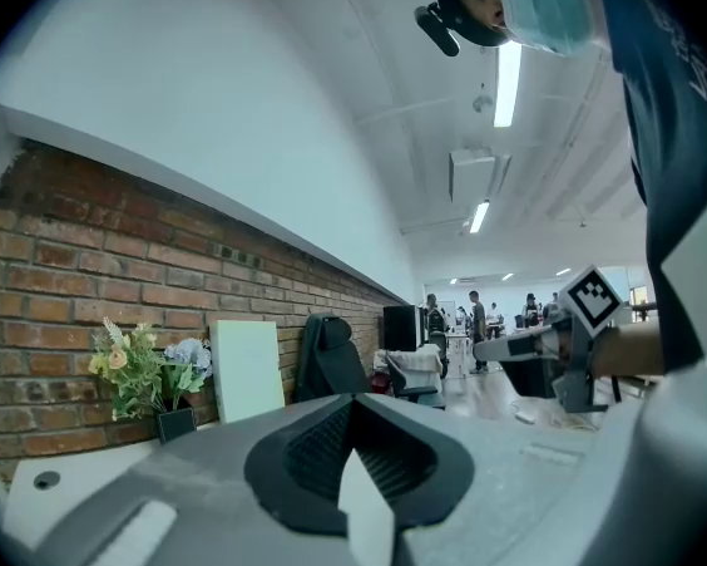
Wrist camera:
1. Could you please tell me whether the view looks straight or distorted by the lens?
Distorted, like a wide-angle fisheye
2. Say the depth of the point located at column 248, row 368.
~51 cm
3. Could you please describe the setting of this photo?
It is a large indoor room with a white ceiling, a brick wall and people working in the background.
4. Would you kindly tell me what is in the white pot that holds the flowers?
The pot holding the flowers is actually black, and it contains flowers with green leaves.
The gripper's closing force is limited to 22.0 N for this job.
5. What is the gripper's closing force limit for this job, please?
22.0 N
